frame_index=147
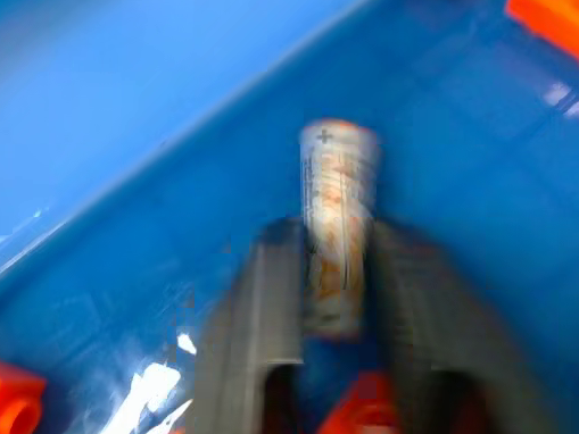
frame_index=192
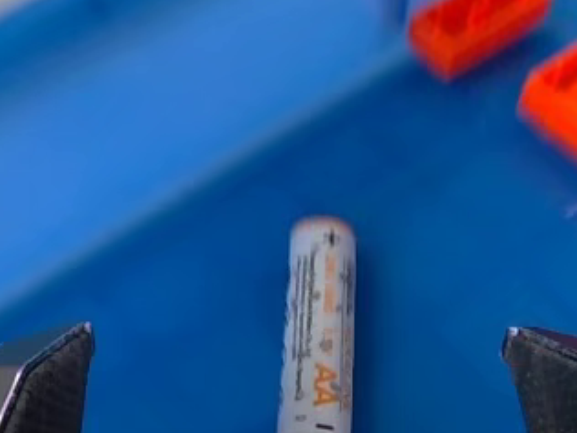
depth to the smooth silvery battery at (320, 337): 146 mm
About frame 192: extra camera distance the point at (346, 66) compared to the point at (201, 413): 44 mm
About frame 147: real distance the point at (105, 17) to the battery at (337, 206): 63 mm
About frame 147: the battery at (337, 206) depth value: 95 mm
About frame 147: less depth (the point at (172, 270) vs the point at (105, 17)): the point at (105, 17)
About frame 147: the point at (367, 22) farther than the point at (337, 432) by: 39 mm
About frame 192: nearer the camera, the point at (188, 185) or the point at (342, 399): the point at (342, 399)
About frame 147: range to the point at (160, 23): 98 mm
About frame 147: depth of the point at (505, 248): 104 mm
